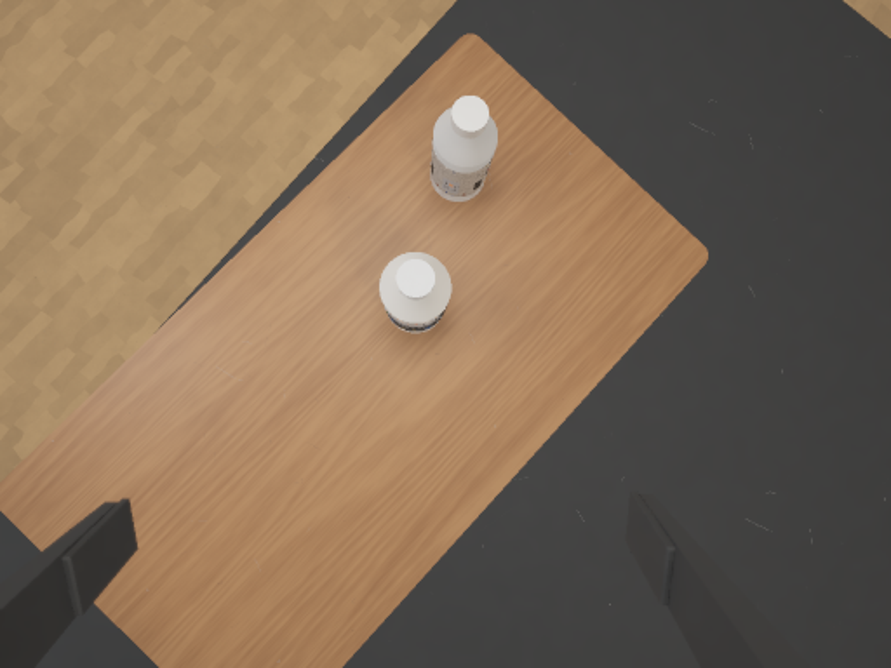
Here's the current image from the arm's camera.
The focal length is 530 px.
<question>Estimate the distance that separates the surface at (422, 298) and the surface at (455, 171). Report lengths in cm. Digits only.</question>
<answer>13</answer>
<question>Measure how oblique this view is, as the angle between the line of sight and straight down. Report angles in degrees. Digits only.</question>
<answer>6</answer>
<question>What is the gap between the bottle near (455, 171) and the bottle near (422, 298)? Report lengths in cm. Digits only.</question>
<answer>8</answer>
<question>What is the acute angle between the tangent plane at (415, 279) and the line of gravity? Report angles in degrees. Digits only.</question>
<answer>90</answer>
